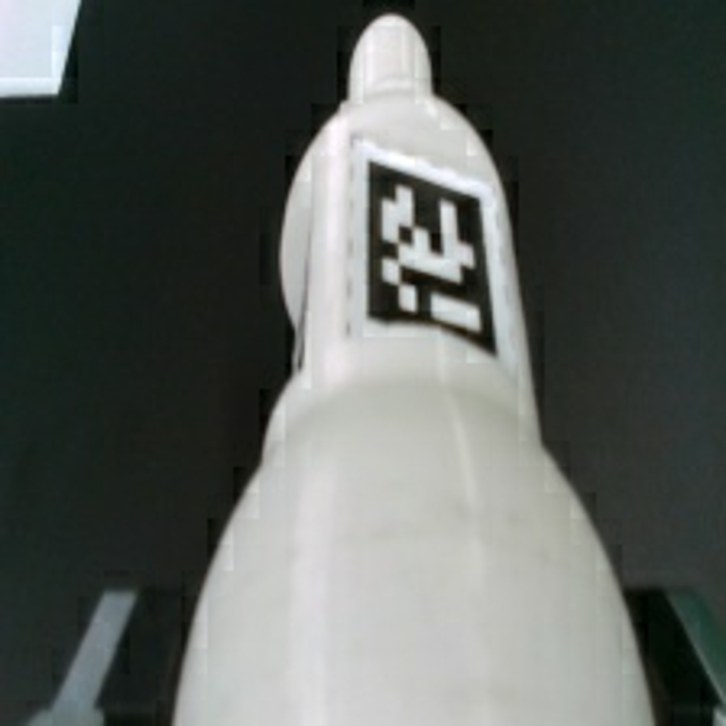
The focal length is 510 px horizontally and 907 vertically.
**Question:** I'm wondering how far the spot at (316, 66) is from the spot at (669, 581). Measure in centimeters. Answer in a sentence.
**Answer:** As the crow flies, the spot at (669, 581) to the spot at (316, 66) is 11.8 cm.

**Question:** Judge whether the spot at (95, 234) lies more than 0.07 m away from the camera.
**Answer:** yes

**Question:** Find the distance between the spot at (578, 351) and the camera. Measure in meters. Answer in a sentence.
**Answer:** Seen from the camera, the spot at (578, 351) lies at a depth of 0.124 m.

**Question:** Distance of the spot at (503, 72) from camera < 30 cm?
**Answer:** yes

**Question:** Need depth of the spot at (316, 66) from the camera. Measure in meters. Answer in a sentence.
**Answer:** The camera sees the spot at (316, 66) at a depth of 0.154 m.

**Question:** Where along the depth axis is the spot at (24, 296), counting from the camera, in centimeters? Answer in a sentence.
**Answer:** Relative to the camera, the spot at (24, 296) sits at a depth of 13.2 cm.

